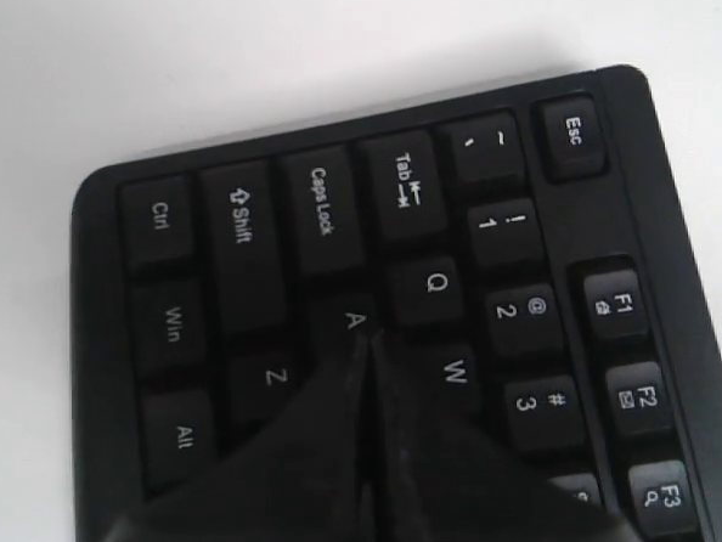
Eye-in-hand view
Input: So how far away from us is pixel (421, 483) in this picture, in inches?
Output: 2.6 inches
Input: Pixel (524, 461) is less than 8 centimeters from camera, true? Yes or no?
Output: No
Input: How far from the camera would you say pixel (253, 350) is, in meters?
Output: 0.131 meters
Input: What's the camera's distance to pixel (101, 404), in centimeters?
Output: 13.5 centimeters
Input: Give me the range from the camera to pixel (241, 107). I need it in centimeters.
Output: 15.6 centimeters
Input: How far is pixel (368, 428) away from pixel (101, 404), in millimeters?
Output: 67 millimeters
